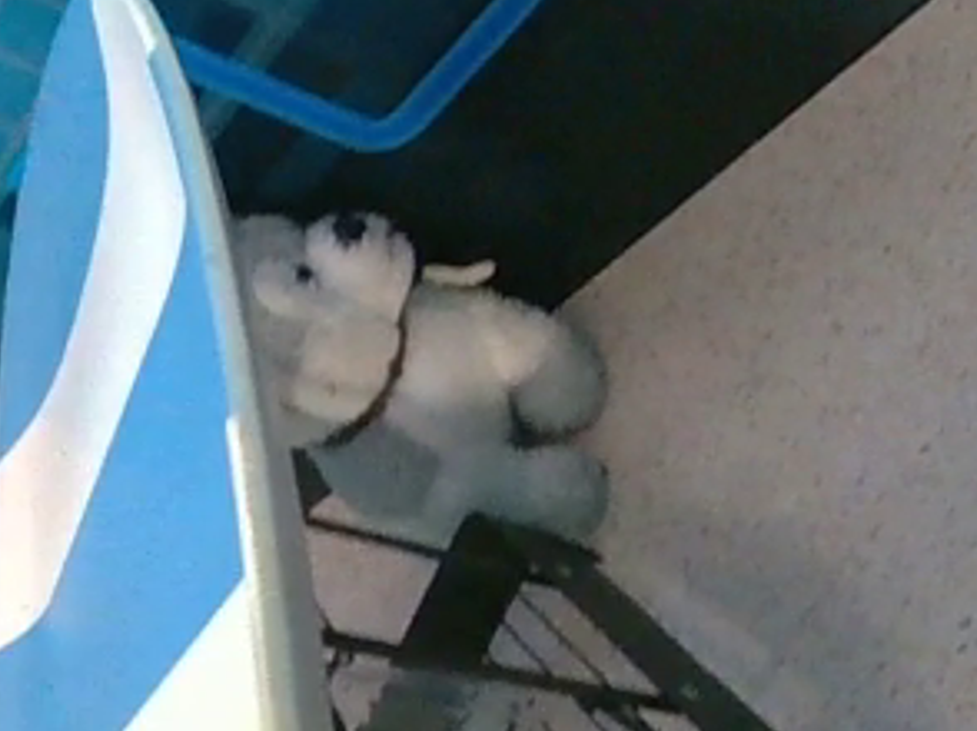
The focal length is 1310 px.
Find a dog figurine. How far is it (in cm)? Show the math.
Pixel: (433, 393)
Endpoints: (419, 265), (425, 541)
Apparent size = √((425 - 419)² + (541 - 265)²) = 276 px
Real size ≈ 13.7 cm
Depth = focal length × real size / apparent size = 1310 × 13.7 / 276 = 65.0 cm
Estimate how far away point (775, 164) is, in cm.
59.5
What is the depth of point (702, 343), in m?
0.610
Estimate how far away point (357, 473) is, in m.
0.640
